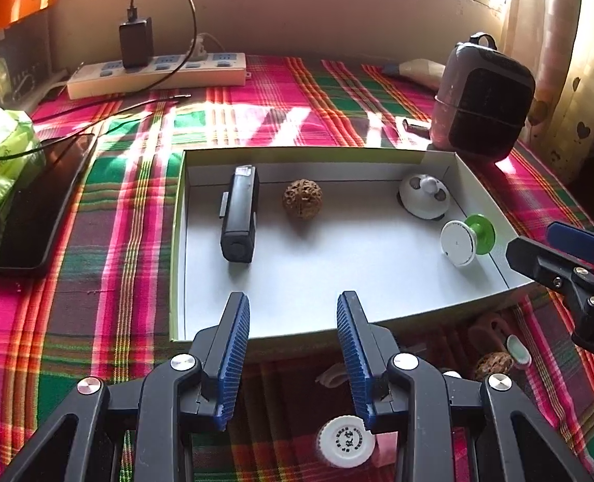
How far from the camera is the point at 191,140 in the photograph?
0.919 feet

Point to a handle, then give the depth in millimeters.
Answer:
(491,41), 274 millimeters

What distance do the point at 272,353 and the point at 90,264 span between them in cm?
13.5

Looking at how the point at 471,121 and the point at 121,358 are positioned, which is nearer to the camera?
the point at 121,358

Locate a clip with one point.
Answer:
[238,214]

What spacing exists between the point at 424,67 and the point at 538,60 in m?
0.222

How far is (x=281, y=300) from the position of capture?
187mm

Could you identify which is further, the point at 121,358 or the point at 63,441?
the point at 121,358

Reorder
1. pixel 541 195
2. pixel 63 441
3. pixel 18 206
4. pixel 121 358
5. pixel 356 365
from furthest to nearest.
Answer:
pixel 541 195 > pixel 18 206 > pixel 121 358 > pixel 356 365 > pixel 63 441

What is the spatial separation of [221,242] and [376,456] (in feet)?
0.472

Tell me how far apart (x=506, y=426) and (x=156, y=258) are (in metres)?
0.201

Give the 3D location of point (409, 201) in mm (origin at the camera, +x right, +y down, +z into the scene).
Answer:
(92, -31, 249)

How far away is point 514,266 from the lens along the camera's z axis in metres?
0.142

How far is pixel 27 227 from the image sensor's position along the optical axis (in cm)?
17.9

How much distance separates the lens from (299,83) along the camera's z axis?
1.341 feet

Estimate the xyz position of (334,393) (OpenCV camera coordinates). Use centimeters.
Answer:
(2.0, 8.1, 15.6)

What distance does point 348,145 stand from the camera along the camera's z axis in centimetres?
31.1

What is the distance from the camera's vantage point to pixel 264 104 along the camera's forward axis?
1.136 feet

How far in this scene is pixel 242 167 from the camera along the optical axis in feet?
0.719
